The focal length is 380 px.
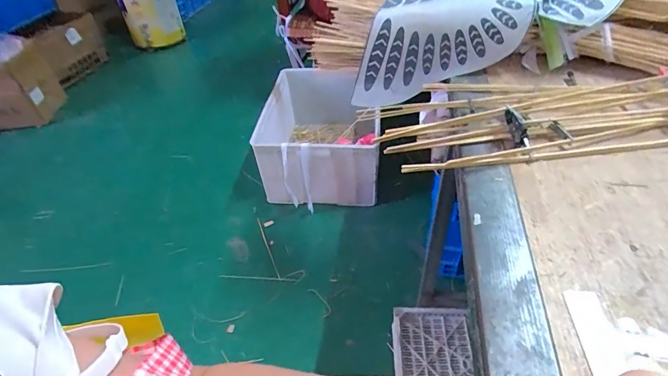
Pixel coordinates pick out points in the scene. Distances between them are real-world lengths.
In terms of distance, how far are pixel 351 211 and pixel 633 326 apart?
1.055 m

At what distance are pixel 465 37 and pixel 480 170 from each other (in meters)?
0.271

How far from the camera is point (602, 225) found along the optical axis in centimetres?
40.7

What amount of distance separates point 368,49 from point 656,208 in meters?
0.461

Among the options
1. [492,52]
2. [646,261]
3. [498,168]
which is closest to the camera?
[646,261]

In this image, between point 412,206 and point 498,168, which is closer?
point 498,168

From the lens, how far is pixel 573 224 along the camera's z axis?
41.1 centimetres

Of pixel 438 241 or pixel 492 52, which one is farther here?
pixel 438 241

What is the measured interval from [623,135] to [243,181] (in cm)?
115.9

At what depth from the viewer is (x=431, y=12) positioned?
61.8 cm

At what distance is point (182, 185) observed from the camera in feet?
5.591

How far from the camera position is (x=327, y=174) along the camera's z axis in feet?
4.179

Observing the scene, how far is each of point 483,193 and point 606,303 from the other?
0.530ft

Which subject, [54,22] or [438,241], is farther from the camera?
[54,22]

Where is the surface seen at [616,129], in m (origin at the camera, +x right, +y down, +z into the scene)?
(0.386, -0.079, 0.518)

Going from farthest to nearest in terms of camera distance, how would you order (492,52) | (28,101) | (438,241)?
(28,101) > (438,241) > (492,52)

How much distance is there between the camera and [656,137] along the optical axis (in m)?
0.511

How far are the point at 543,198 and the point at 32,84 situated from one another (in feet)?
6.408

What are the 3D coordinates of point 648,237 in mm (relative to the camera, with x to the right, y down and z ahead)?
(323, 51, 390)

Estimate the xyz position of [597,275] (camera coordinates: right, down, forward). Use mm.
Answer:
(251, 83, 361)

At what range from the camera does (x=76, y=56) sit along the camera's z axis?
6.127 ft

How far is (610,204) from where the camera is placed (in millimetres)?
430

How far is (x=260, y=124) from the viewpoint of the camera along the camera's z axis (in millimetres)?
1349
